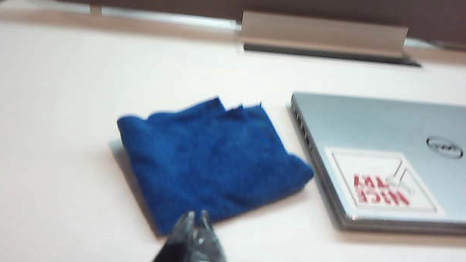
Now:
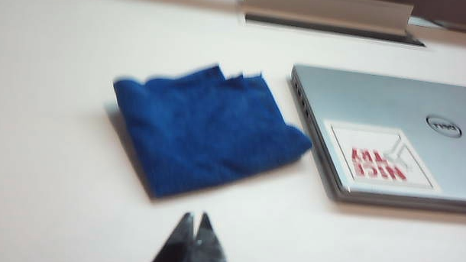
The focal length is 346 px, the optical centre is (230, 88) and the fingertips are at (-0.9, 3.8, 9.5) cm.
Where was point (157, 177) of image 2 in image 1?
[162, 214]
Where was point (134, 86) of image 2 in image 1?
[137, 122]
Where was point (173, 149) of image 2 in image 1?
[177, 185]
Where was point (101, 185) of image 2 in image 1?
[106, 224]
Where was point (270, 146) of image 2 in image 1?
[272, 176]
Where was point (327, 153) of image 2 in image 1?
[329, 181]
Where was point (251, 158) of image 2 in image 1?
[254, 190]
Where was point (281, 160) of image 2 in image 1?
[284, 191]
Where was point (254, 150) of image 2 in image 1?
[257, 181]
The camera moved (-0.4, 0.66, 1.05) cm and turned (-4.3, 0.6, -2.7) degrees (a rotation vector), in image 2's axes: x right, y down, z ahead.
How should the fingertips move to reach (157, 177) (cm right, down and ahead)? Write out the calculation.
Same point in image 1: (162, 214)
Lens distortion: small
Corrected for the turn = (162, 214) rotated by (4.3, -0.6, 2.7) degrees = (155, 182)
Disparity in y = 182 - 177 = 5 px, too small to triangulate
Estimated depth ≈ 28.0 cm
Right of the camera = (x - centre x) × depth / focal length = (157 - 230) × 28.0 / 346 = -5.9 cm
Down from the camera = (y - centre y) × depth / focal length = (177 - 88) × 28.0 / 346 = 7.2 cm
Offset = (right, down, depth) - fingertips = (-5.9, 7.2, 28.0) - (-0.9, 3.8, 9.5) = (-5.0, 3.4, 18.5) cm
Between the fingers? no
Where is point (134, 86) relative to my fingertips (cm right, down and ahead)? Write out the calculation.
Same point in image 1: (137, 122)
Lens distortion: small
Corrected for the turn = (137, 122) rotated by (4.3, -0.6, 2.7) degrees = (133, 92)
Disparity in y = 92 - 86 = 6 px, too small to triangulate
Estimated depth ≈ 34.1 cm
Right of the camera = (x - centre x) × depth / focal length = (134 - 230) × 34.1 / 346 = -9.5 cm
Down from the camera = (y - centre y) × depth / focal length = (86 - 88) × 34.1 / 346 = -0.2 cm
Offset = (right, down, depth) - fingertips = (-9.5, -0.2, 34.1) - (-0.9, 3.8, 9.5) = (-8.6, -4.0, 24.6) cm
Between the fingers? no
